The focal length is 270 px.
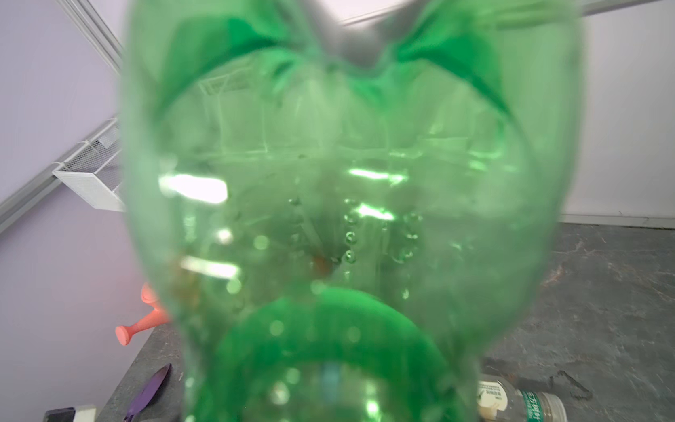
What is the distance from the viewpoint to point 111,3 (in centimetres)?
55.2

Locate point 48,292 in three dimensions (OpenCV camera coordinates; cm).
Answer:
(-60.1, 15.8, 54.0)

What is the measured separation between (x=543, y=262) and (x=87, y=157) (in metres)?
0.95

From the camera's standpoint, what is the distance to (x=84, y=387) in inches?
23.53

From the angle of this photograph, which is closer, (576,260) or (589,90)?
(589,90)

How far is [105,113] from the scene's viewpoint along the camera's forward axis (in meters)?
0.63

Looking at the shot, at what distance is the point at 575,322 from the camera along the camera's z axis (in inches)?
18.32

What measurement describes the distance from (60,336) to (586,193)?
3.669 ft

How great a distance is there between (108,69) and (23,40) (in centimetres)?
14.1

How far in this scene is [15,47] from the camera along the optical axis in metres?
0.49

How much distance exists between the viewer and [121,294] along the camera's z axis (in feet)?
2.17

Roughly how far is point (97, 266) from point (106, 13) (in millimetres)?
530

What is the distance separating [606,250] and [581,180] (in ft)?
0.42

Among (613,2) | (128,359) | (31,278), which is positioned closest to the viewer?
(613,2)

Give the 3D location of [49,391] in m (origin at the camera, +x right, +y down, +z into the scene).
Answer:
(-0.605, 0.353, 0.545)

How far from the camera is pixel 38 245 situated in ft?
1.72

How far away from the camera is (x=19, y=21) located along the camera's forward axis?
497 millimetres

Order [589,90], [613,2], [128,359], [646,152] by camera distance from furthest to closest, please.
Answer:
[128,359]
[646,152]
[589,90]
[613,2]

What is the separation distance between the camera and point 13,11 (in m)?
0.49

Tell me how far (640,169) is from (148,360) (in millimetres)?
1075

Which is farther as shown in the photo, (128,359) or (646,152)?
(128,359)

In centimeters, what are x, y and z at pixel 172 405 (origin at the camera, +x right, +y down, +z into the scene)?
(-35.0, 38.4, 55.9)
